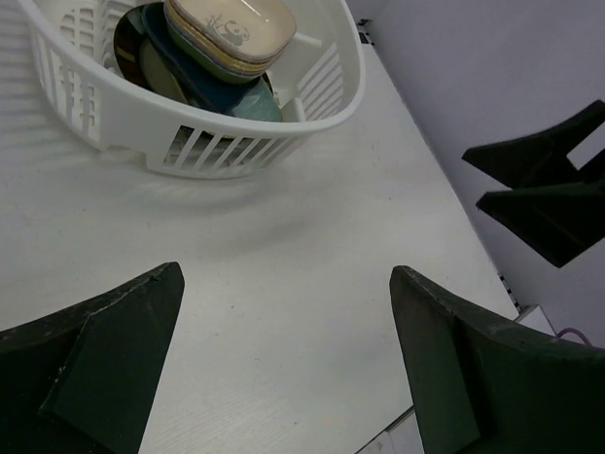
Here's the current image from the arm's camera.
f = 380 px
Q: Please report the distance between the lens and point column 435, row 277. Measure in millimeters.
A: 665 mm, roughly.
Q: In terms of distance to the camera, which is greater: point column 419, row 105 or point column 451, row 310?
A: Point column 419, row 105.
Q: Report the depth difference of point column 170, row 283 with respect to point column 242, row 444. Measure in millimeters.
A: Close to -267 mm.
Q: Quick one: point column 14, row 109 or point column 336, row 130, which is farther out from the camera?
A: Point column 336, row 130 is the farther one.
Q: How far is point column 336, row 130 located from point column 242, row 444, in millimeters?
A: Straight line: 510 mm.
